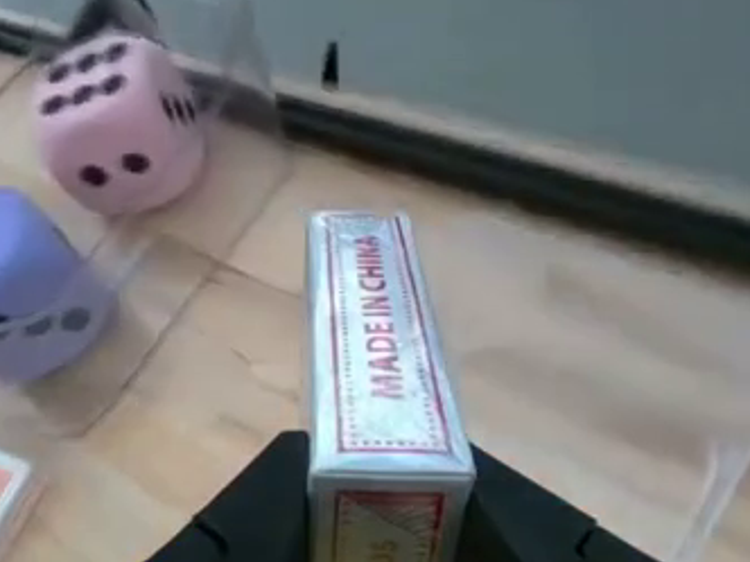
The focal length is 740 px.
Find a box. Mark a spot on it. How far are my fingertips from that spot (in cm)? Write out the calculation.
Where the fingertips would meet: pixel (376, 463), depth ≈ 10.9 cm
Box: pixel (389, 472), depth ≈ 8.2 cm
Forward = object depth - fingertip depth = 8.2 - 10.9 = -2.7 cm
Right of the fingertips ≈ -0.1 cm
Down from the fingertips ≈ -0.3 cm
Total distance = √(forward² + right² + down²) = √((-2.7)² + (-0.1)² + (-0.3)²) = 2.7 cm
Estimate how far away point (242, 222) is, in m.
0.45
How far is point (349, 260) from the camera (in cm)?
11.9
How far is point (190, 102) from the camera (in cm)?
47.8
